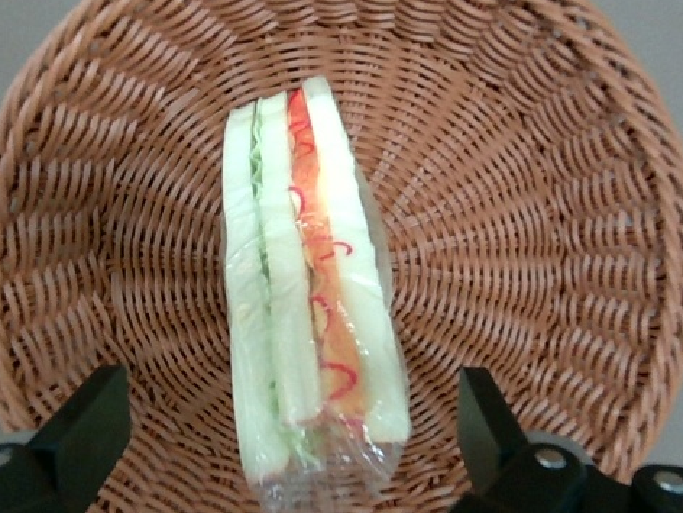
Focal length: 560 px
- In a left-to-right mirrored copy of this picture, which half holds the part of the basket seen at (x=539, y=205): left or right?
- left
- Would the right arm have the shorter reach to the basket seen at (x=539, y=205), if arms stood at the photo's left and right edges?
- yes
